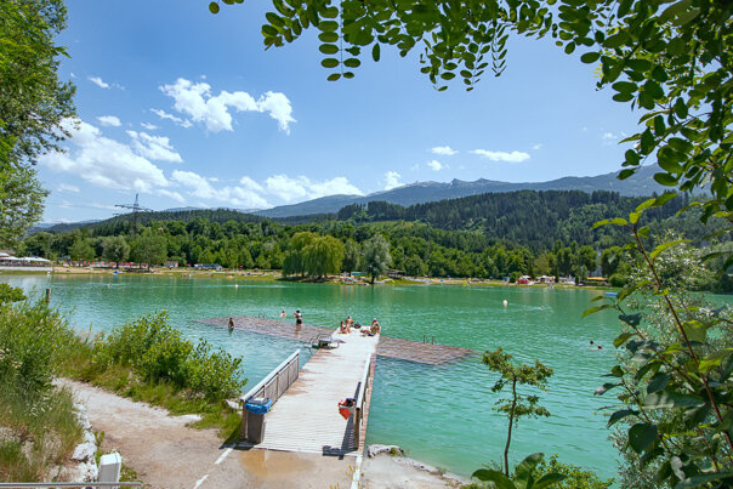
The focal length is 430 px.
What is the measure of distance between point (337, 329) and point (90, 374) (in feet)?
57.1

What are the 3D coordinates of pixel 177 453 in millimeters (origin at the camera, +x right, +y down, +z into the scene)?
(-3942, 4319, 8775)

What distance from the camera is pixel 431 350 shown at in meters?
25.5

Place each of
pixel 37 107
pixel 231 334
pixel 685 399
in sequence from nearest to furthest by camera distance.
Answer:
1. pixel 685 399
2. pixel 37 107
3. pixel 231 334

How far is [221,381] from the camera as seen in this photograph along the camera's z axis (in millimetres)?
12844

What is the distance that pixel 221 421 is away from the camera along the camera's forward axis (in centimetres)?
1087

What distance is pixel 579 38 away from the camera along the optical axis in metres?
1.99

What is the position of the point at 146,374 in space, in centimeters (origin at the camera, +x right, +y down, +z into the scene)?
(-706, 413, 1335)

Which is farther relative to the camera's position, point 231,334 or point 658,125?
point 231,334

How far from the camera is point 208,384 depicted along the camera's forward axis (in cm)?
1271

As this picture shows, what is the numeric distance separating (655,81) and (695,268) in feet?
27.5

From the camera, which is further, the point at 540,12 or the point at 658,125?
the point at 540,12

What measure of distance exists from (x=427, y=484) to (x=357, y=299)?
48.5 metres

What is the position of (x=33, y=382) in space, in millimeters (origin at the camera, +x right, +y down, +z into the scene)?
(-6077, 2511, 7505)

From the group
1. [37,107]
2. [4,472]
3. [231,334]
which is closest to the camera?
[4,472]

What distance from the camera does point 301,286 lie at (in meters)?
75.9

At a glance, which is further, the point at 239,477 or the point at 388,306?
the point at 388,306

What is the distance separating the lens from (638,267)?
235 inches

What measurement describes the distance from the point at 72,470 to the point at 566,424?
15804 millimetres

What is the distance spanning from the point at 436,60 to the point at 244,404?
942 centimetres

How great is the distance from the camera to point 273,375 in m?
13.0

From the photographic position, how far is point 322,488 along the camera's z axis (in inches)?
319

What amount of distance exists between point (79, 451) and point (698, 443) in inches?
303
